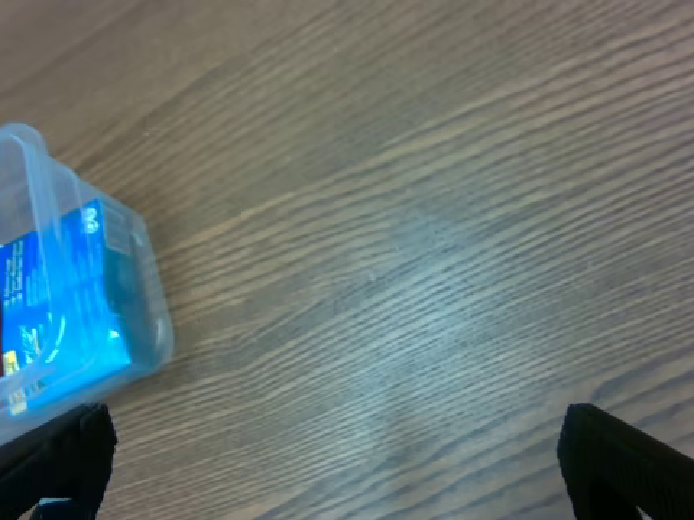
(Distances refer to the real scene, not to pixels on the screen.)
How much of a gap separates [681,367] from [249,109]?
284mm

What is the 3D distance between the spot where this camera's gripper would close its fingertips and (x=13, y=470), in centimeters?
5.3

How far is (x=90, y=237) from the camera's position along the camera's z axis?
278 millimetres

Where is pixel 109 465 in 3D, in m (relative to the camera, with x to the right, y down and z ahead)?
(-0.049, 0.043, 0.094)

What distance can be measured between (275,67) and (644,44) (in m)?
0.221

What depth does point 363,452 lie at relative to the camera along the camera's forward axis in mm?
240

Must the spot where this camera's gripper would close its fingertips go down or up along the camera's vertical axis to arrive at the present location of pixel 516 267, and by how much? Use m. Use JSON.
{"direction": "up", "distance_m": 0.030}

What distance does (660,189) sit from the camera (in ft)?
0.781

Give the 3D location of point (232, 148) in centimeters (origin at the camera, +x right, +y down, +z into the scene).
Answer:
(-7.7, -7.5, 31.2)

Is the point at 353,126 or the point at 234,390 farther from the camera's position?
the point at 353,126

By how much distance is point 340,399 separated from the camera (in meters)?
0.251

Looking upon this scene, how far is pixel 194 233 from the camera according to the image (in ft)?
0.991

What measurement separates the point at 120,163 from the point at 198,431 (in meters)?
0.199

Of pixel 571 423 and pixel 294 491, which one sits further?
pixel 294 491

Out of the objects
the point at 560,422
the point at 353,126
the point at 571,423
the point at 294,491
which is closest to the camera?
the point at 571,423

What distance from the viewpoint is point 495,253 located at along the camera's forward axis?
9.86 inches

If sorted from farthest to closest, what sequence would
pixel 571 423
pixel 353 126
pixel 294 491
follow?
pixel 353 126
pixel 294 491
pixel 571 423

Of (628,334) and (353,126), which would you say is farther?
(353,126)

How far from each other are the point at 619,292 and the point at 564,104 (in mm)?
107

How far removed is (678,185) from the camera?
0.236 m

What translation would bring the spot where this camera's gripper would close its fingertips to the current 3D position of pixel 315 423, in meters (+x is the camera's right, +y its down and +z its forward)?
(-0.013, 0.053, 0.155)

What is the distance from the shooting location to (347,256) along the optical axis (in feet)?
0.889

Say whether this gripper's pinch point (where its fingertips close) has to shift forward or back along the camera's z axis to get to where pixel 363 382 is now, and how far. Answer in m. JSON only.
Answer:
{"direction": "forward", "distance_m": 0.155}

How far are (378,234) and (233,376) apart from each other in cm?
11.7

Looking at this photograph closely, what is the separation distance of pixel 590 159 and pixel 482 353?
4.62 inches

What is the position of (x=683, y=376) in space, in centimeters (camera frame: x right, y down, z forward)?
(15.1, 5.2, 21.5)

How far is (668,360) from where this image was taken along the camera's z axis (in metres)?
0.218
